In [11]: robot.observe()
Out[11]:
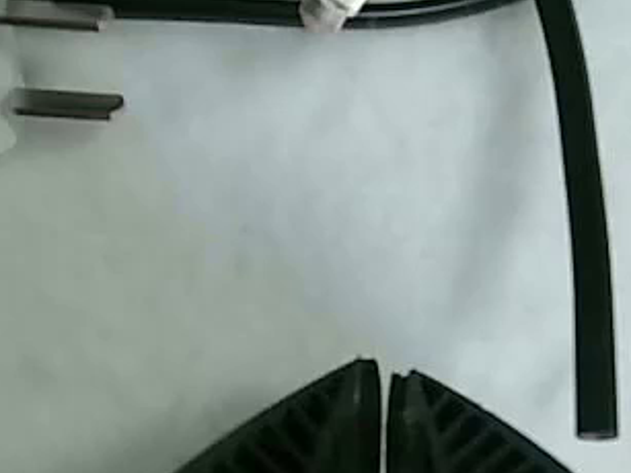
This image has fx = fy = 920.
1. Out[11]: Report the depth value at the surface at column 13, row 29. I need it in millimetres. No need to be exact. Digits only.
140
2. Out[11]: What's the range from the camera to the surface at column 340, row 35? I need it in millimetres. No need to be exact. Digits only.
139
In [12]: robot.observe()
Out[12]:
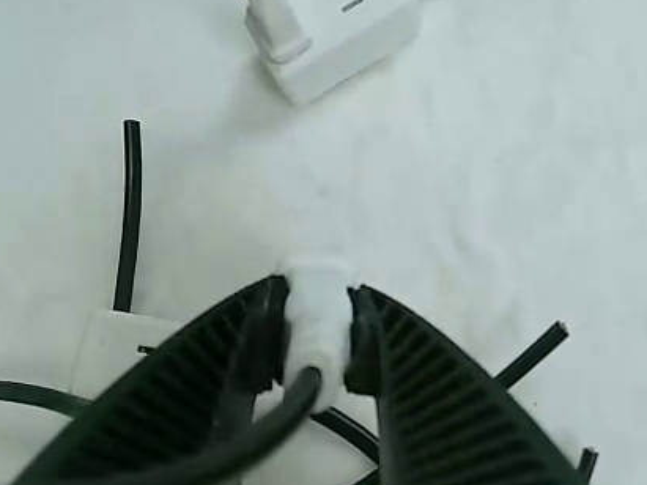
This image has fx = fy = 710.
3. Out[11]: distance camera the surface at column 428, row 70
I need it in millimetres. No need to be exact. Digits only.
138
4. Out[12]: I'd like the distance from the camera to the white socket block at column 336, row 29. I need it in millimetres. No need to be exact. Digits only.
201
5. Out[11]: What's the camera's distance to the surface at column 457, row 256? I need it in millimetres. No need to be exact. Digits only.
135
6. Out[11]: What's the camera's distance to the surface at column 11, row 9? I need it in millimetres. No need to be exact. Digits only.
133
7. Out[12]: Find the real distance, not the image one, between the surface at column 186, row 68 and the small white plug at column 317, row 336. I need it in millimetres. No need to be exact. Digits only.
146
